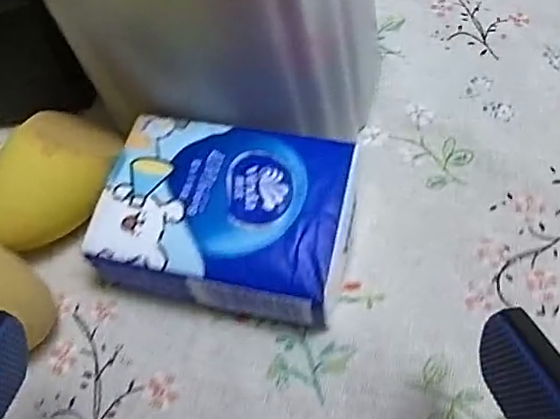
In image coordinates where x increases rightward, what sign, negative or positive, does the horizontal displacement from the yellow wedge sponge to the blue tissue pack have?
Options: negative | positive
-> positive
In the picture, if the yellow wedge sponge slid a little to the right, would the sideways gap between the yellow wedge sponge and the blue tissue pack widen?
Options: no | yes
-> no
